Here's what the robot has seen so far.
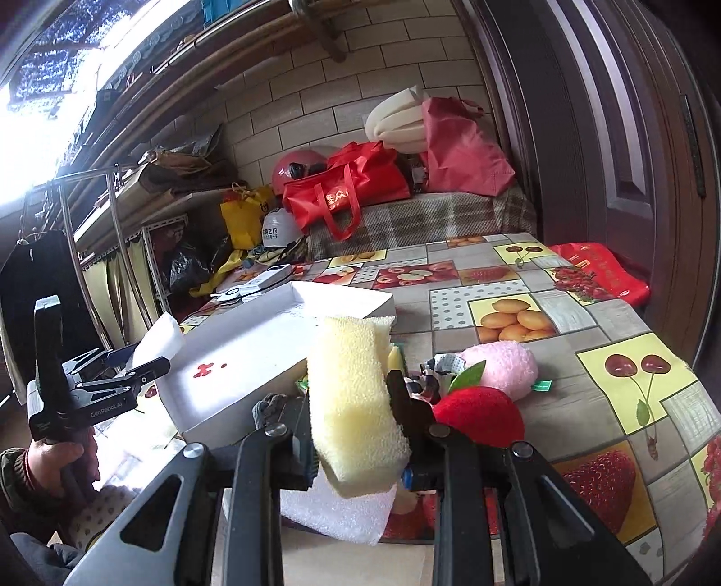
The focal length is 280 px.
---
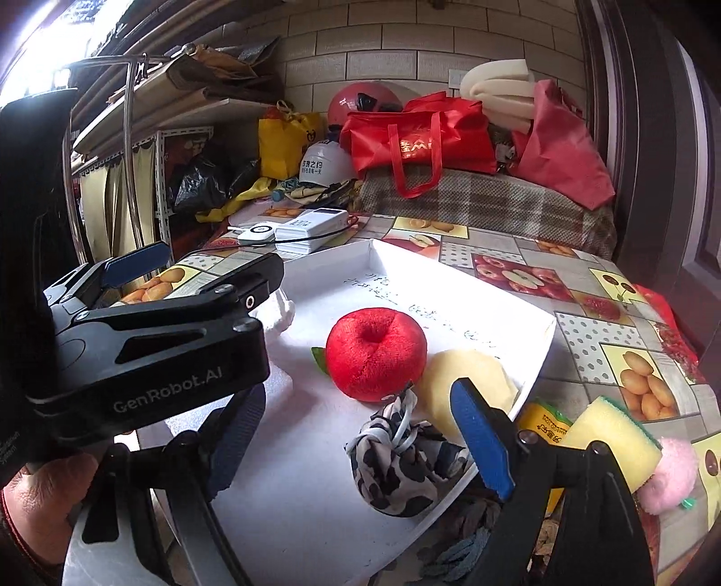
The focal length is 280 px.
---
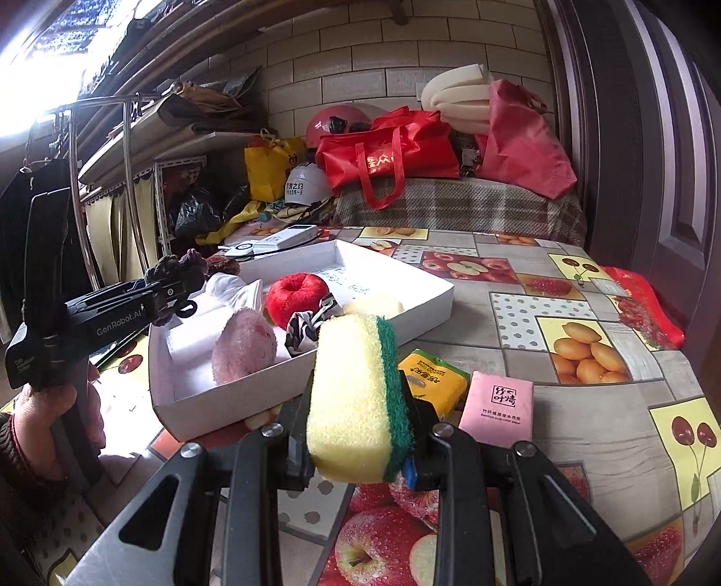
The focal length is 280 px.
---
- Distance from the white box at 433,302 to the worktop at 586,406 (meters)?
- 0.182 m
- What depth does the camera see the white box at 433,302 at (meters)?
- 0.267 m
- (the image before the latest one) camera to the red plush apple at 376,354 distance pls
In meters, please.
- 0.163 m
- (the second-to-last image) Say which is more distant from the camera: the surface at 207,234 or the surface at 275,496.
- the surface at 207,234
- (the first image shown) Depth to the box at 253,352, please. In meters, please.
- 0.379 m
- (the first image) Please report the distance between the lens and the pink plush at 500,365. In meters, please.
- 0.193 m
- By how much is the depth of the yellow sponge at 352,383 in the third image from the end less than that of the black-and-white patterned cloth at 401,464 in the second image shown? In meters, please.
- 0.028 m
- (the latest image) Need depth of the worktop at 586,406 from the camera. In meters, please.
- 0.166 m
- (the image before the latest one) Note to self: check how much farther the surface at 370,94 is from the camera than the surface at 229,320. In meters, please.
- 0.590 m
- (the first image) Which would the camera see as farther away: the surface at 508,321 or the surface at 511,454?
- the surface at 508,321
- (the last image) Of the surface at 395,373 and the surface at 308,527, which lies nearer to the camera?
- the surface at 395,373
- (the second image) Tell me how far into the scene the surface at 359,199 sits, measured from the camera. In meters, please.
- 0.740 m
